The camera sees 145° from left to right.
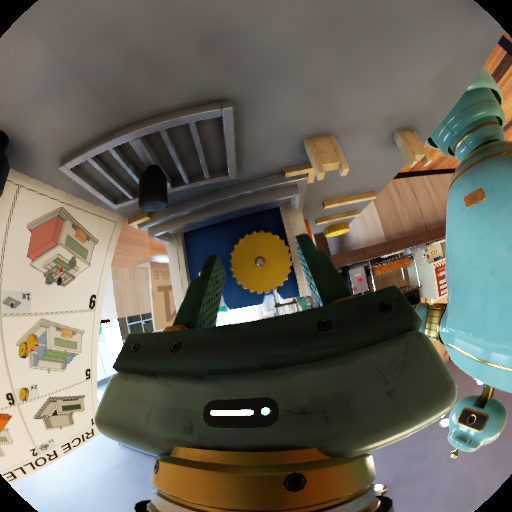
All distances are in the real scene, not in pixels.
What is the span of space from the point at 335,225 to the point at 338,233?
3.2 centimetres

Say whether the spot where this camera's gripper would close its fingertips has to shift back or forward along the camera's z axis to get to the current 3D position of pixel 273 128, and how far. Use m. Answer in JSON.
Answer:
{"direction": "back", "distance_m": 0.058}

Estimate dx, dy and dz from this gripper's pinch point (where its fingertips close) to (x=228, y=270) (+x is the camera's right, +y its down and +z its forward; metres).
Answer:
(-0.028, 0.013, 0.033)

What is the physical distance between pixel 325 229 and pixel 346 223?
0.135 ft

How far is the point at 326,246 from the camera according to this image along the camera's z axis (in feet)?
7.973

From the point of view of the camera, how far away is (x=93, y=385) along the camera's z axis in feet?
0.472

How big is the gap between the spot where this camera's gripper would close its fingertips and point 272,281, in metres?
0.022

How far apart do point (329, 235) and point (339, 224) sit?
0.035m

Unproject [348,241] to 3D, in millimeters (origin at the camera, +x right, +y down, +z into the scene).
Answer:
(835, -131, 1697)

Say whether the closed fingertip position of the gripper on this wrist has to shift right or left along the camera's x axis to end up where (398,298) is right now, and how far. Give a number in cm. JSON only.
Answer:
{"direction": "right", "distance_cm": 4.5}

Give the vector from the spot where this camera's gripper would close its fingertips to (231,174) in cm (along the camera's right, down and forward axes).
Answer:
(-1.8, -5.3, -2.9)

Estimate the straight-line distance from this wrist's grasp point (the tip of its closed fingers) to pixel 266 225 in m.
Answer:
0.044

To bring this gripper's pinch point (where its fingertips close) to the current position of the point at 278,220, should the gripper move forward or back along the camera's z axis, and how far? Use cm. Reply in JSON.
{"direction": "forward", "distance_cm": 3.2}

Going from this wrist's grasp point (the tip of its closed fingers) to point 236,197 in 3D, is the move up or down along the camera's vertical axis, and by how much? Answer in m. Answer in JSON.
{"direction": "up", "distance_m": 0.045}

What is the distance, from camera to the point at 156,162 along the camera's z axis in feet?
0.307

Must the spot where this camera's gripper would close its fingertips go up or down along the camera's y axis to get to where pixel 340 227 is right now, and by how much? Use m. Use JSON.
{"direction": "up", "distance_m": 0.050}

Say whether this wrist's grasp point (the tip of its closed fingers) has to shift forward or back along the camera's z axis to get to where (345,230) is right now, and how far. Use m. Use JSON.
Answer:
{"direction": "forward", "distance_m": 0.195}

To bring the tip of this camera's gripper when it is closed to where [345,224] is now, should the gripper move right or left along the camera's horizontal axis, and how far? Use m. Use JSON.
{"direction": "right", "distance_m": 0.159}

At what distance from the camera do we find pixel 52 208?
0.087m

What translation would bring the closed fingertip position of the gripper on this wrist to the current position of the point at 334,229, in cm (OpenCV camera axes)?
(13.8, -4.7, 18.8)
